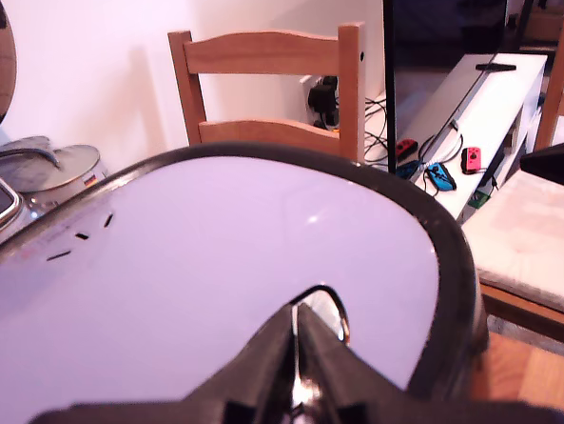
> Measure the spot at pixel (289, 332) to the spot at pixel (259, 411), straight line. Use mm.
36 mm or so.
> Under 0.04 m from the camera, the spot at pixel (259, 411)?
No.
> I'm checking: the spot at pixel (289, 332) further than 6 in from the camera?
No.
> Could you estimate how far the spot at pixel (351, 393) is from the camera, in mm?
I'd estimate 80 mm.
